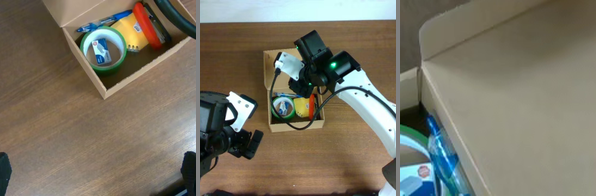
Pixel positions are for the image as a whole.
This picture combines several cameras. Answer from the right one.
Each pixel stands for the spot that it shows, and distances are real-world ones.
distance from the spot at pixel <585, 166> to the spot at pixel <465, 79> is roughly 8.1 centimetres
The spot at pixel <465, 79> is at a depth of 21.3 centimetres.
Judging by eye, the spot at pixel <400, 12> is 32.1 centimetres from the camera.
